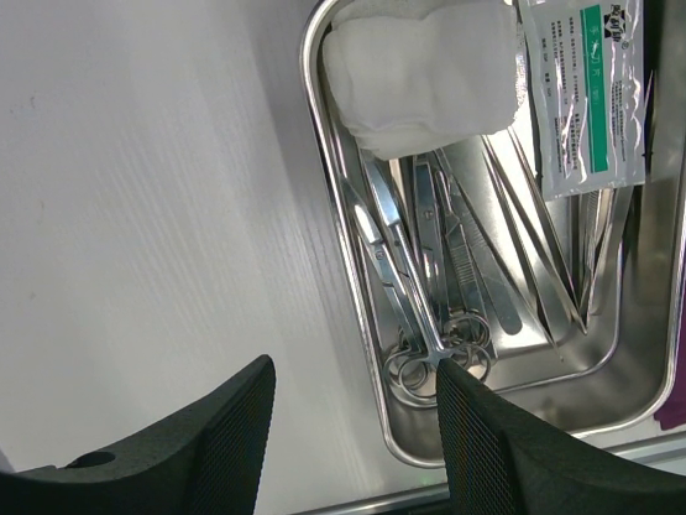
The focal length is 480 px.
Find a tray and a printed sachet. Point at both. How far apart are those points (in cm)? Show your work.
Tray: pixel (556, 401), depth ≈ 29.4 cm
Printed sachet: pixel (585, 99), depth ≈ 22.2 cm
Gap across the image ≈ 15.6 cm
Depth gap = 29.4 - 22.2 = 7.2 cm
Straight-line distance = sqrt(gap across the image^2 + depth gap^2) = sqrt(15.6^2 + 7.2^2) = 17.2 cm
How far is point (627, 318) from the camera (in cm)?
27.6
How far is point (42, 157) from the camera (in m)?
0.226
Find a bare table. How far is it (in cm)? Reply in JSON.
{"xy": [104, 186], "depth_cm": 23.4}
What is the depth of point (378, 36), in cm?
18.1
